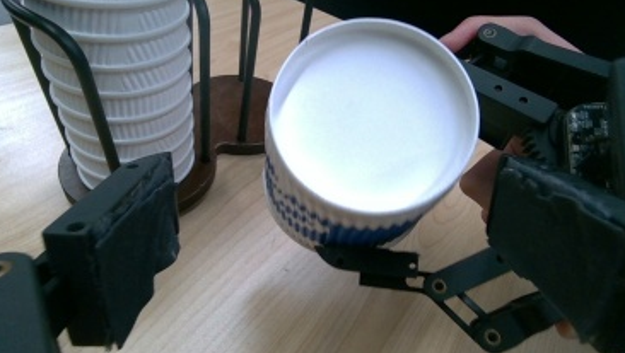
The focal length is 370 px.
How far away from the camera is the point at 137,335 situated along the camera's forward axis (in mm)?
191

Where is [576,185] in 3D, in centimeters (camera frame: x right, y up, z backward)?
(5.1, -0.2, -7.4)

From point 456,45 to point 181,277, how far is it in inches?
7.50

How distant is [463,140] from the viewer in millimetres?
106

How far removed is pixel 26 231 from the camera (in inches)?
8.61

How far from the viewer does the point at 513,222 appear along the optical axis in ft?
0.284

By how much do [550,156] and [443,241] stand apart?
14.6 centimetres

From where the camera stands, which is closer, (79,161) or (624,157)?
(624,157)

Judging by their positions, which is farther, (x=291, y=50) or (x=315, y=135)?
(x=291, y=50)

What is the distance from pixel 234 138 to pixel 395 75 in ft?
0.676

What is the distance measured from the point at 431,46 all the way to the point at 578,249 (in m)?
0.067

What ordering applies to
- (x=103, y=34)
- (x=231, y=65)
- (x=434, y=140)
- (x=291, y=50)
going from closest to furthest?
1. (x=434, y=140)
2. (x=103, y=34)
3. (x=231, y=65)
4. (x=291, y=50)

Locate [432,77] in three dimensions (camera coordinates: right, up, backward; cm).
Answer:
(3.5, 2.9, -11.0)

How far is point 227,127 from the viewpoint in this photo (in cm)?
30.5

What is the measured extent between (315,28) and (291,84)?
17.36 inches

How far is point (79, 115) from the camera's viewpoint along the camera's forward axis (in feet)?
0.621

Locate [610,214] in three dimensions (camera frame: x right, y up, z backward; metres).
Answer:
(0.049, -0.006, -0.063)

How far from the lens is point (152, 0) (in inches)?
6.37

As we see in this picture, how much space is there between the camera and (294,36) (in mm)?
481

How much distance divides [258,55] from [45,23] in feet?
0.962

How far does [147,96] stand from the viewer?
19.2 cm

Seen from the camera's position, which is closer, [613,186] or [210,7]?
[613,186]

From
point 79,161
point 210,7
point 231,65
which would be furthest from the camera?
point 210,7
